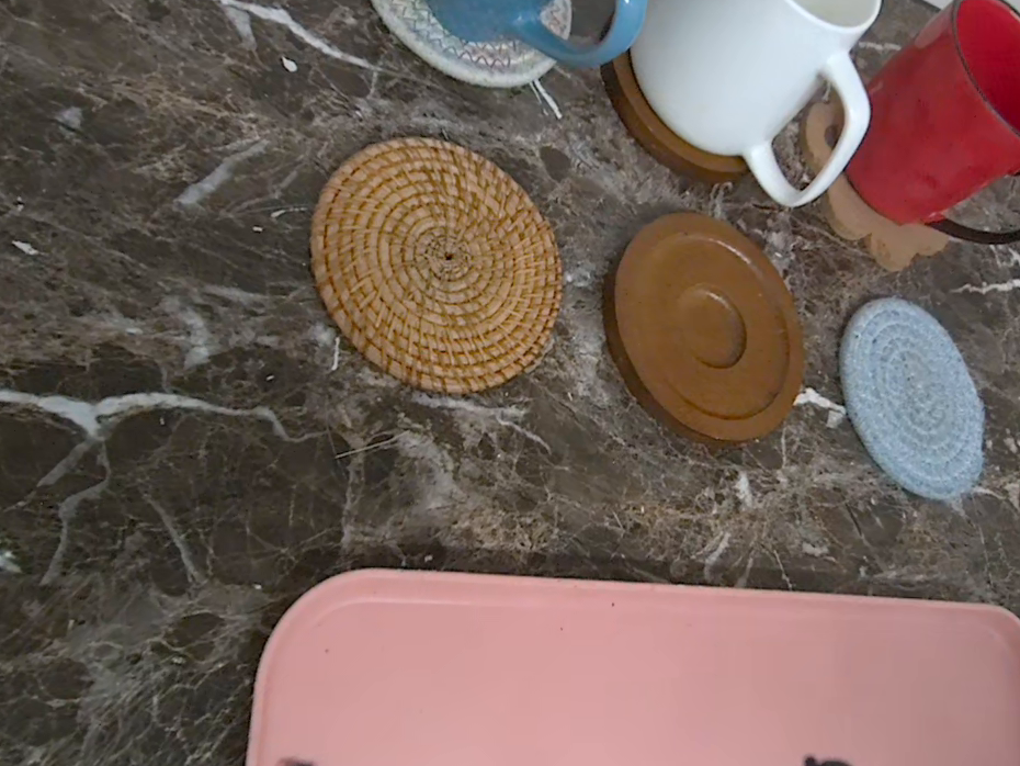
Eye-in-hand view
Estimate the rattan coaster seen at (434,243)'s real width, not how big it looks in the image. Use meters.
0.11 m
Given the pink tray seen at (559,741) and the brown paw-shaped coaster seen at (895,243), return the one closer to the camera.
The pink tray
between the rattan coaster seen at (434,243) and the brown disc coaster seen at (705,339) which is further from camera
The brown disc coaster
